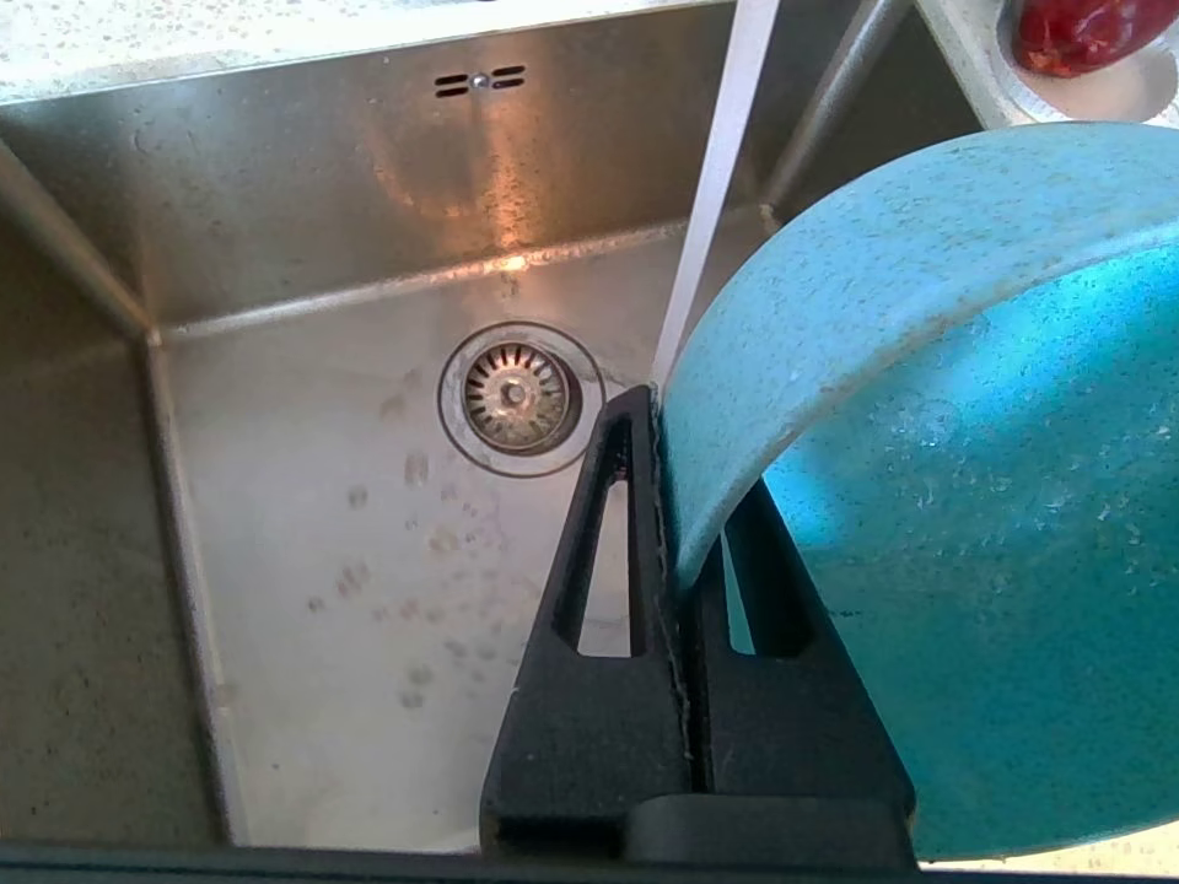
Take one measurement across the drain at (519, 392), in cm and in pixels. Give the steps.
Physical size ≈ 11.2 cm
Opposite edges: (489, 468), (547, 326)
Size in pixels = √((547 - 489)² + (468 - 326)²) = 153 px
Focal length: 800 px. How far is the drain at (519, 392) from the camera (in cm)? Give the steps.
Distance from the camera = focal length × physical size / size in pixels = 800 × 11.2 / 153 = 58.6 cm
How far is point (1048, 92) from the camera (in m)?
0.42
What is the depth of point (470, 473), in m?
0.54
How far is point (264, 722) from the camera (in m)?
0.47
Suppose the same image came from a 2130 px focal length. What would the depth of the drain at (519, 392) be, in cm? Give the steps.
Distance from the camera = focal length × physical size / size in pixels = 2130 × 11.2 / 153 = 155.9 cm
